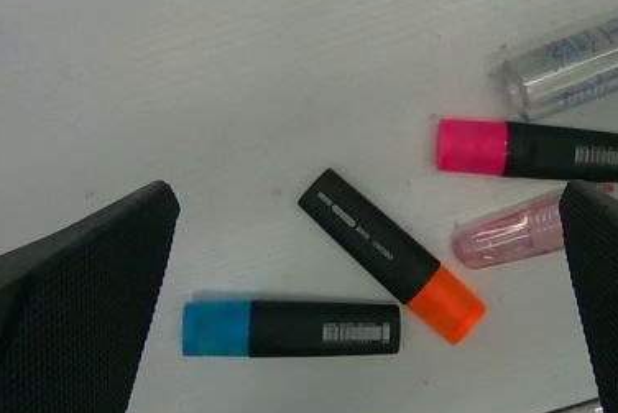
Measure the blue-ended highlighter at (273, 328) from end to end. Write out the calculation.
True span ≈ 10.4 cm
Opposite edges: (183, 328), (400, 328)
Span in pixels = 400 − 183 = 217 px
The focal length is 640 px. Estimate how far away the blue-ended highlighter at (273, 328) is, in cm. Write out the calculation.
Depth = focal length × true span ÷ span in pixels = 640 × 10.4 ÷ 217 = 30.7 cm
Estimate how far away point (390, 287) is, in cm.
31.2
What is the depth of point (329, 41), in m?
0.32
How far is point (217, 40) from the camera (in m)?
0.32
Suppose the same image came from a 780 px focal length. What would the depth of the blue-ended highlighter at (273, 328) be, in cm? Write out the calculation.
Depth = focal length × true span ÷ span in pixels = 780 × 10.4 ÷ 217 = 37.4 cm
